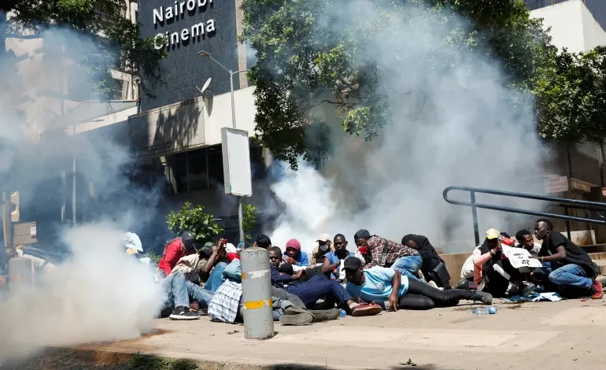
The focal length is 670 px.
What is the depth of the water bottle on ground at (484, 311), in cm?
719.5
